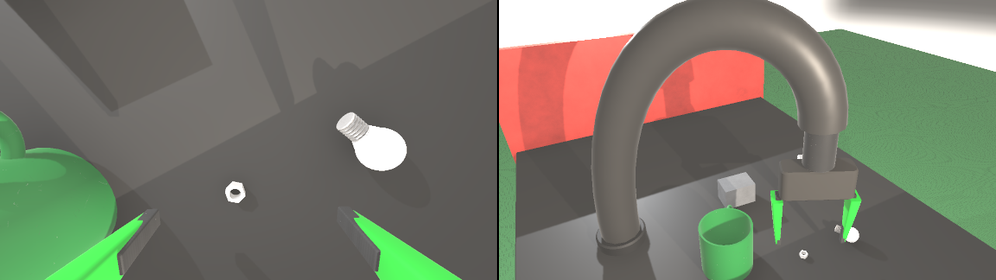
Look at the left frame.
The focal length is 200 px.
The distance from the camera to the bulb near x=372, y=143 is 4.6 in.
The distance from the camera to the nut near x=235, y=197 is 5.7 in.
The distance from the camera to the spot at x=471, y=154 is 5.6 in.
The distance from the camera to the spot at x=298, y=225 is 6.1 in.
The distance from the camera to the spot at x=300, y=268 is 6.4 in.
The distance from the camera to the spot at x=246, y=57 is 5.0 in.
